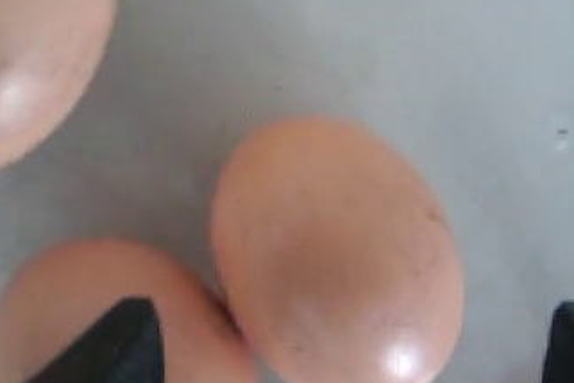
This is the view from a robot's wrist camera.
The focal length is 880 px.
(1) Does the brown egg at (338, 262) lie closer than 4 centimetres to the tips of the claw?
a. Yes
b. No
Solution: a
